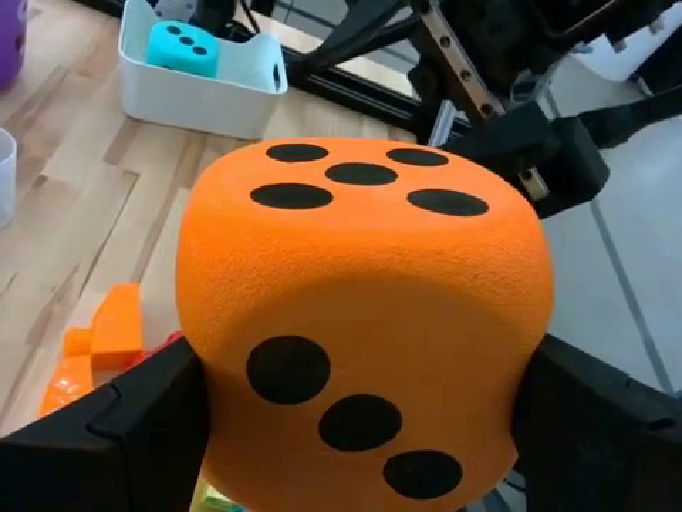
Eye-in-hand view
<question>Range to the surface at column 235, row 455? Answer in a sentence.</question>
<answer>The range from the camera to the surface at column 235, row 455 is 9.2 centimeters.</answer>
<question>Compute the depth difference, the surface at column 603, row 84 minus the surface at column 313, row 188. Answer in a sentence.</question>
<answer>From the viewpoint, the surface at column 603, row 84 is farther than the surface at column 313, row 188 by approximately 347.7 centimeters.</answer>
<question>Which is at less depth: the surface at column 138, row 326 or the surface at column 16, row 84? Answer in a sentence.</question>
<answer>Comparing how far the surface at column 138, row 326 and the surface at column 16, row 84 are from the camera, the nearer is the surface at column 138, row 326.</answer>
